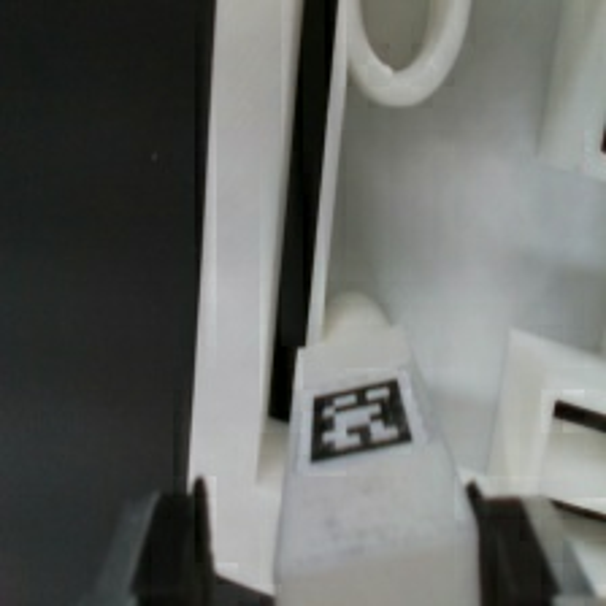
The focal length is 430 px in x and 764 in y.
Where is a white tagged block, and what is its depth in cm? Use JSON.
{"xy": [374, 509], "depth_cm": 6.9}
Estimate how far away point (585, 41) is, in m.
0.12
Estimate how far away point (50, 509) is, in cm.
16.7
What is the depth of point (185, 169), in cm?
14.6
